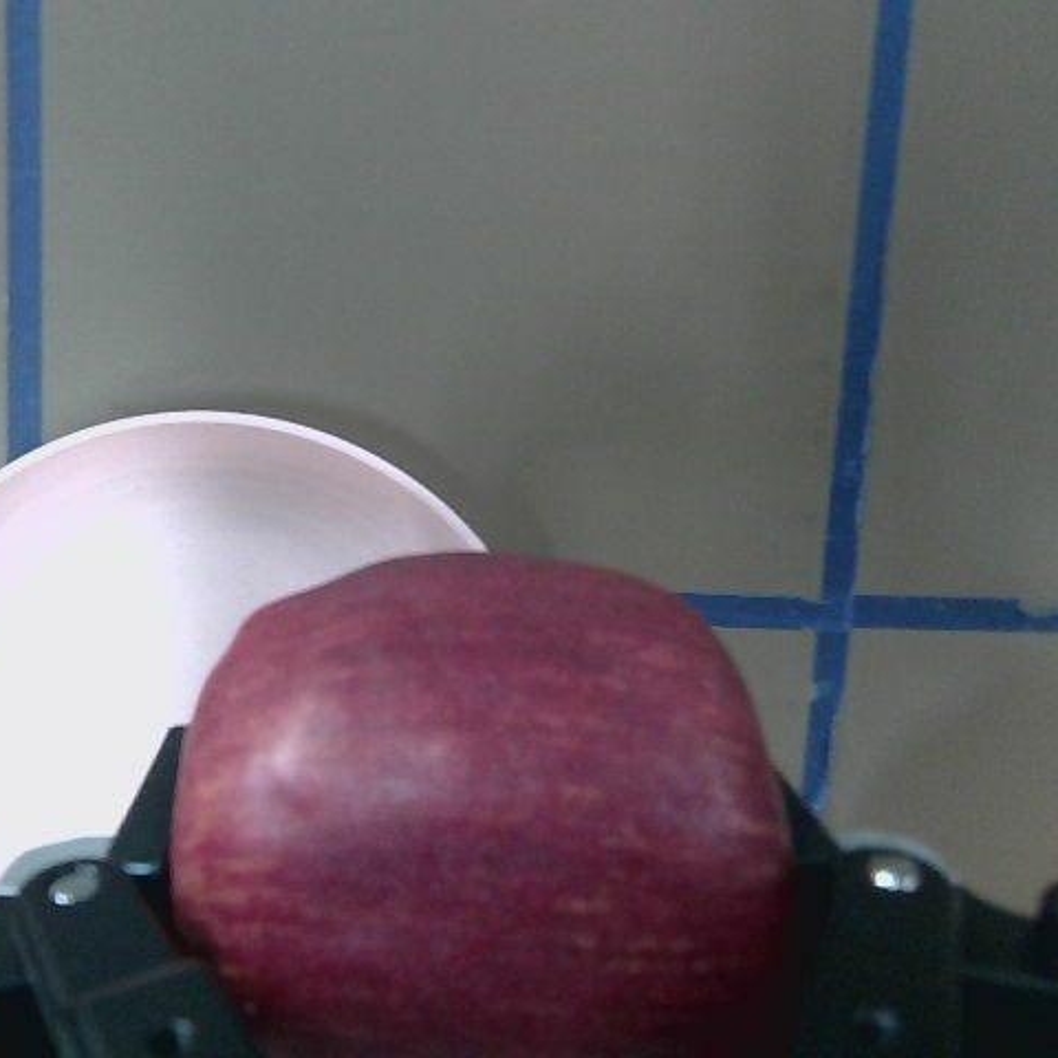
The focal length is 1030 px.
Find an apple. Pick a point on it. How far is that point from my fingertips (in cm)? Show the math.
Where the fingertips would meet: at (451, 775), depth ≈ 15.9 cm
Apple: at (479, 814), depth ≈ 10.2 cm
Ahead = object depth − fingertip depth = 10.2 − 15.9 = -5.7 cm
Right of the fingertips ≈ -0.1 cm
Down from the fingertips ≈ -1.0 cm
Distance = √(ahead² + right² + down²) = √((-5.7)² + (-0.1)² + (-1.0)²) = 5.8 cm
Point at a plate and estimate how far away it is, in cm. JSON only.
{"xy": [58, 622], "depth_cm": 29.8}
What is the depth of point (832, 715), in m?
0.30
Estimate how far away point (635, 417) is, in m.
0.30
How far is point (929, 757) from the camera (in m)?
0.30
